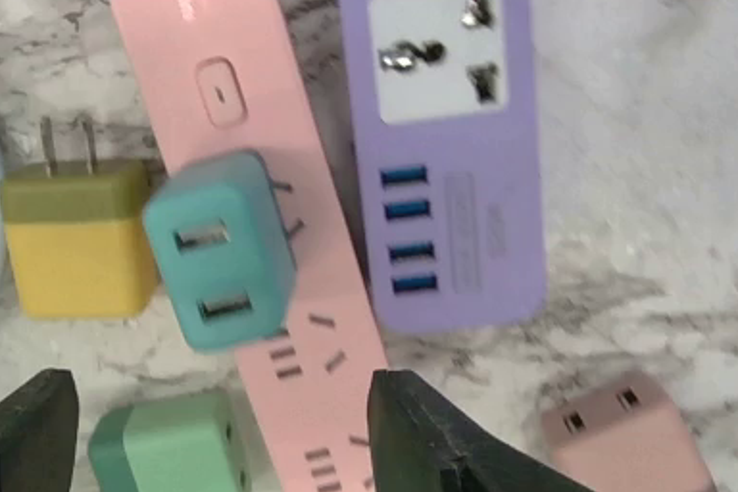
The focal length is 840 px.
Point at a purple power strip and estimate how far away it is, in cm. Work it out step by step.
Location: (446, 162)
Opposite edges: (351, 78), (532, 57)
Size in pixels = √((532 − 351)² + (78 − 57)²) = 182 px
Actual size ≈ 4.7 cm
Depth = focal length × actual size ÷ size in pixels = 840 × 4.7 ÷ 182 = 21.7 cm
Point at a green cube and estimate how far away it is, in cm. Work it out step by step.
Location: (164, 446)
Opposite edges: (101, 482), (241, 449)
Size in pixels = √((241 − 101)² + (482 − 449)²) = 144 px
Actual size ≈ 4.6 cm
Depth = focal length × actual size ÷ size in pixels = 840 × 4.6 ÷ 144 = 26.8 cm
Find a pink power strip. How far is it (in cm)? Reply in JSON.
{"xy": [198, 4], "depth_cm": 21.7}
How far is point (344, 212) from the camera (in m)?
0.257
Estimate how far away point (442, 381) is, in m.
0.277
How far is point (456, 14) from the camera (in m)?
0.210
